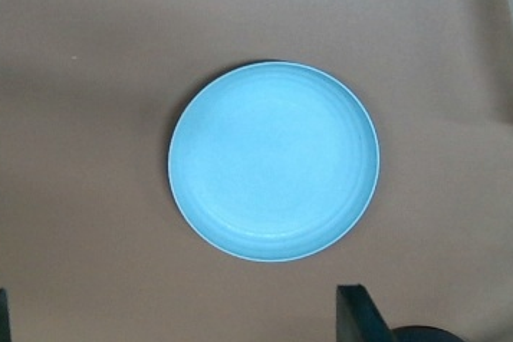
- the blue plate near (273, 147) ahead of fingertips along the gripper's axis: 371 millimetres
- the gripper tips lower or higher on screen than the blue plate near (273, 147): lower
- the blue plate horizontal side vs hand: right
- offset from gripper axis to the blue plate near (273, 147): right by 74 millimetres, down by 37 millimetres
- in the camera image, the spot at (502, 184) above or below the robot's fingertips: above
